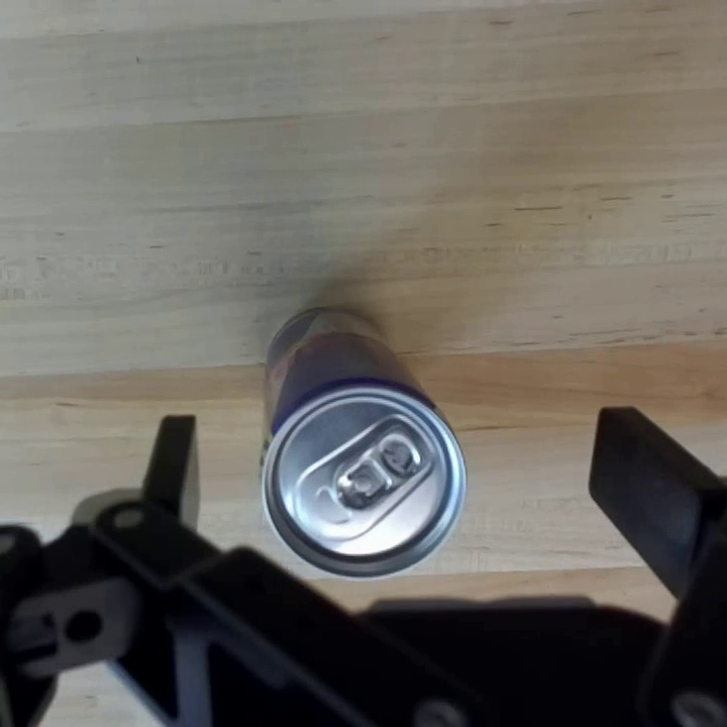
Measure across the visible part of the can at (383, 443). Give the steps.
Real span ≈ 4.8 cm
Opposite edges: (265, 443), (457, 443)
Span in the image = 457 − 265 = 192 px
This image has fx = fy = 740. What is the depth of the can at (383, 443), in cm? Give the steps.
Depth = focal length × real span / span in the image = 740 × 4.8 / 192 = 18.5 cm
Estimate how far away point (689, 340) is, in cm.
31.1
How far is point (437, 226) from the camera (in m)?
0.303
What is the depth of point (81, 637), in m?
0.107
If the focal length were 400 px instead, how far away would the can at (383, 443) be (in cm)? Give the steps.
Depth = focal length × real span / span in the image = 400 × 4.8 / 192 = 10.0 cm
